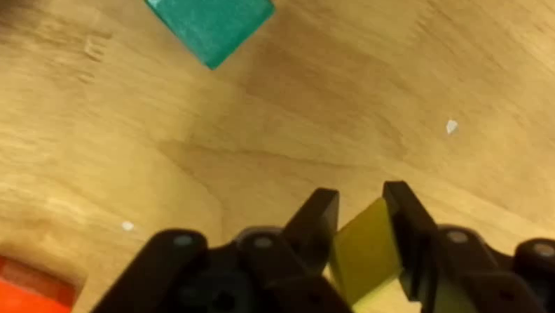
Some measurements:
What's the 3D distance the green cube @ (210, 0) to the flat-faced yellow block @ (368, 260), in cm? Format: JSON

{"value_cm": 10.2}

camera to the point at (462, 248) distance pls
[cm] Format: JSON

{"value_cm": 12.4}

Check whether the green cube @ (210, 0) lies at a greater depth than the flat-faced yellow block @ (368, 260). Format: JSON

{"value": true}

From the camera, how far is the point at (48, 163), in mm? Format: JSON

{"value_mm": 216}

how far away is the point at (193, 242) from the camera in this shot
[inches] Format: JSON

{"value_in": 4.8}

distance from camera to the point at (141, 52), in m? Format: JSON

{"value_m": 0.206}

